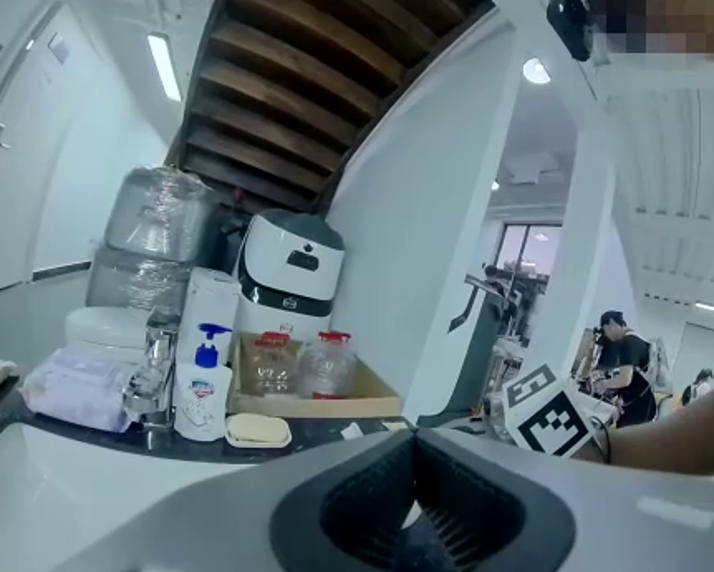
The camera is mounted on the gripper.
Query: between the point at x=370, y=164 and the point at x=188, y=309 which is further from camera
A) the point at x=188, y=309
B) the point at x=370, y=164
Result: B
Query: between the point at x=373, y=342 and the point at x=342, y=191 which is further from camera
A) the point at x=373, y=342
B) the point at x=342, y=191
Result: B
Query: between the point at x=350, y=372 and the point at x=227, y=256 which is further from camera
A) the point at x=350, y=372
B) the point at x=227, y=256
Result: B
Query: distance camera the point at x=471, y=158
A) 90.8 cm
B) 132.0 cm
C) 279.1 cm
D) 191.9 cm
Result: A
